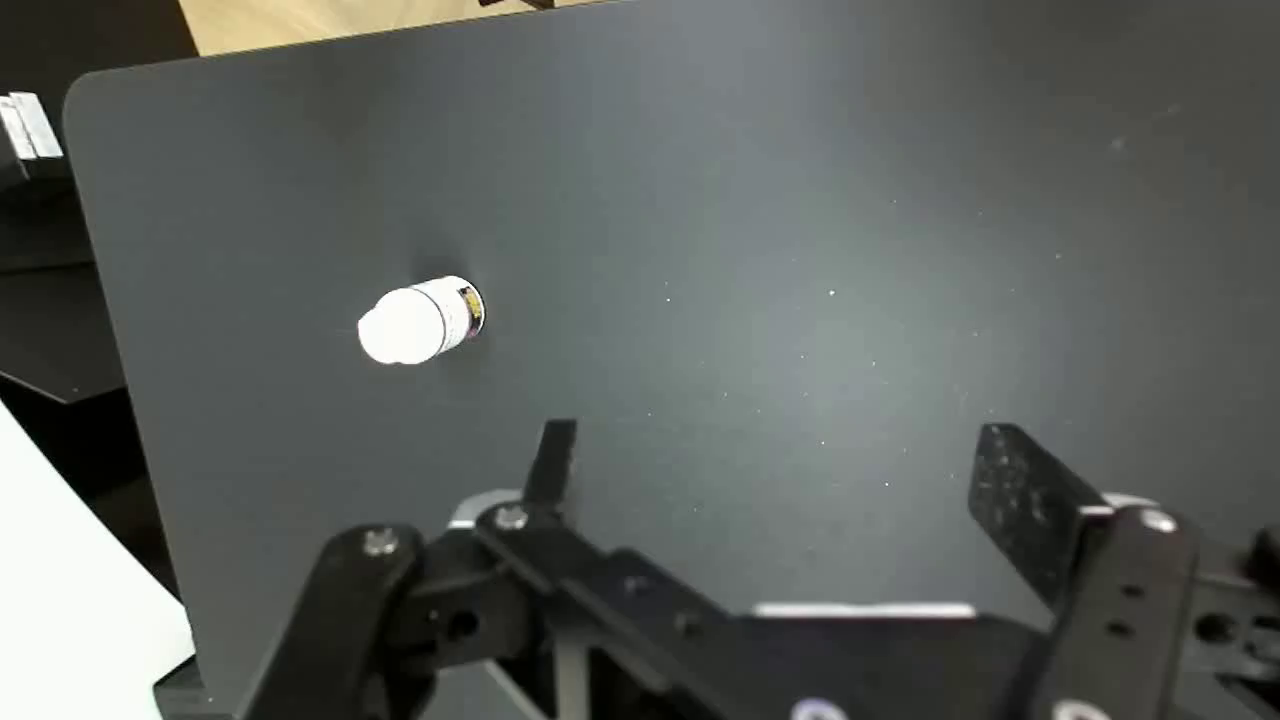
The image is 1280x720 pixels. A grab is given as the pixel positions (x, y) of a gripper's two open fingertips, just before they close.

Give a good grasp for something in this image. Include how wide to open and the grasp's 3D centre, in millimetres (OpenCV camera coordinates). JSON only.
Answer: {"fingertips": [[391, 278], [431, 370]], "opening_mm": 76, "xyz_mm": [-178, -30, 564]}

